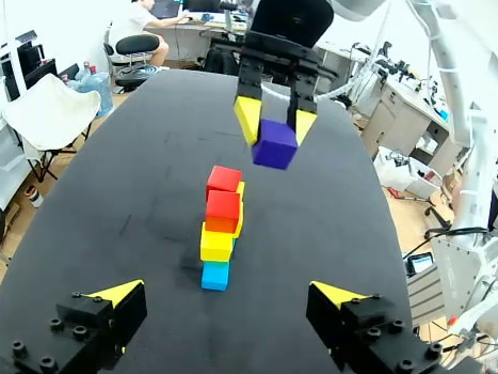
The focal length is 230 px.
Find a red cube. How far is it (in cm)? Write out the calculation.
Position in the image: (223, 203)
Opposite edges: (220, 231), (224, 191)
Size in pixels = sqrt((224 - 220)^2 + (231 - 191)^2) = 40 px
Real size: about 3.8 cm
Distance = focal length * real size / size in pixels = 230 * 3.8 / 40 = 21.9 cm
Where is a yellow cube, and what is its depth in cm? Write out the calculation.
Position in the image: (217, 243)
Opposite edges: (201, 241), (233, 245)
Size in pixels = sqrt((233 - 201)^2 + (245 - 241)^2) = 32 px
Real size: about 3.1 cm
Distance = focal length * real size / size in pixels = 230 * 3.1 / 32 = 22.3 cm
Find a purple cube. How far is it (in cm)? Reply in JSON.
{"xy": [275, 146], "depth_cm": 17.5}
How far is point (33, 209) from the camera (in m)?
0.999
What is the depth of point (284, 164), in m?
0.189
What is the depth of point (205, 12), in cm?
199.7
